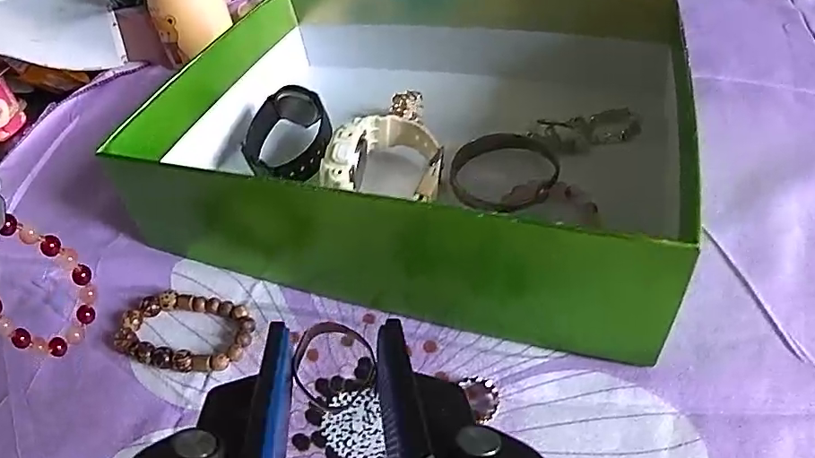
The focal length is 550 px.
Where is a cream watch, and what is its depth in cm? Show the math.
Position in the image: (389, 130)
Opposite edges: (332, 133), (442, 150)
Span in the image = sqrt((442 - 332)^2 + (150 - 133)^2) = 111 px
Physical span: about 6.1 cm
Distance = focal length * physical span / span in the image = 550 * 6.1 / 111 = 30.2 cm
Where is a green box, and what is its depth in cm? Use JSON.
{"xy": [568, 288], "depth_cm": 18.2}
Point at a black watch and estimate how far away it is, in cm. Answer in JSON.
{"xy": [299, 106], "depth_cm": 35.6}
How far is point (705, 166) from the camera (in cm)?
26.4
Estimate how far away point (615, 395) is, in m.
0.189
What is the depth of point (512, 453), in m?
0.076
